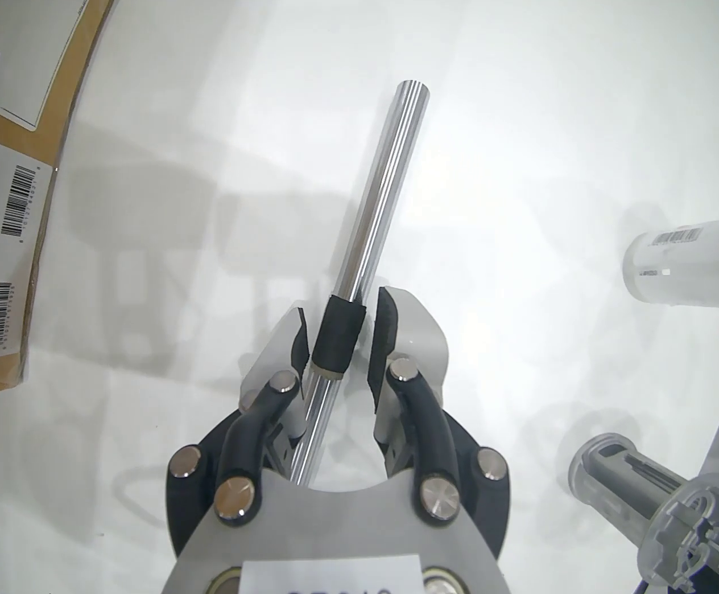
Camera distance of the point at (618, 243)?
about 78.0cm
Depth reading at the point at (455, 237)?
about 71.4cm
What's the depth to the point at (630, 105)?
about 77.1cm
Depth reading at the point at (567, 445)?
about 77.0cm
